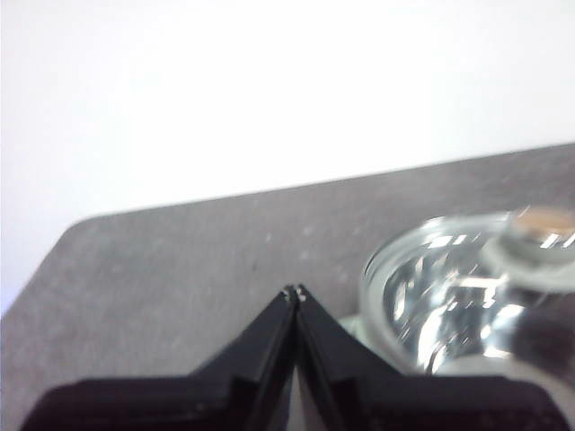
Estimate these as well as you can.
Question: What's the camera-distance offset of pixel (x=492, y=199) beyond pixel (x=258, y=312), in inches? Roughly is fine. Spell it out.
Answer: seven inches

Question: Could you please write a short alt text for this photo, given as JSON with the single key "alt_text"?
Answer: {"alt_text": "A dark gripper in front of a grey surface, with a shiny, rounded metallic object on the right and a plain white background."}

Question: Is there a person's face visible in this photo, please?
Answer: No, there isn't.

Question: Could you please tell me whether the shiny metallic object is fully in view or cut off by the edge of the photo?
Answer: Cut off by the edge

